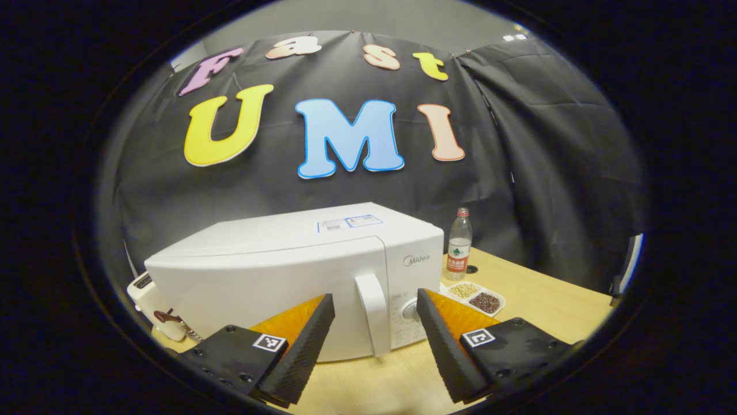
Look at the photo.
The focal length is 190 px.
depth reading for the spot at pixel (427, 143) (inches) = 25.6
Distance (the spot at pixel (458, 289), the spot at pixel (494, 280)) (inches) = 5.3
estimated depth of the spot at pixel (430, 206) (inches) = 26.0
